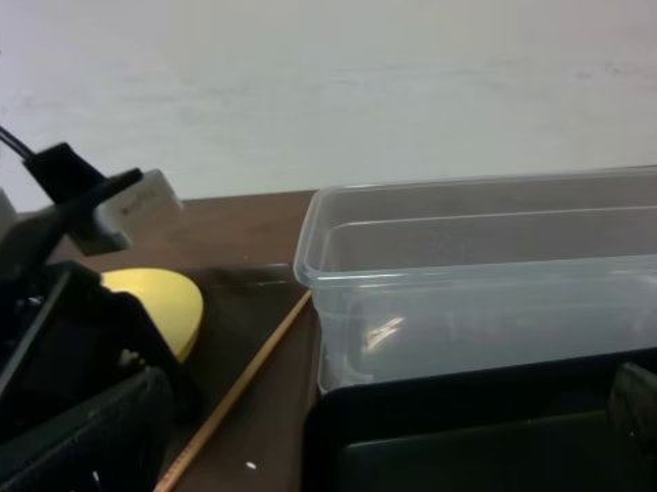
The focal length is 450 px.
How much more forward travel do the fingers need to be level with the black tray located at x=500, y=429?
[A] 127 mm
[B] 186 mm
[C] 87 mm
[D] 60 mm
A
Tell me the horizontal and vertical moves to align the end effector with the black tray.
[A] left 71 mm / up 144 mm
[B] right 71 mm / down 144 mm
[C] left 71 mm / down 144 mm
[D] right 71 mm / up 144 mm
B
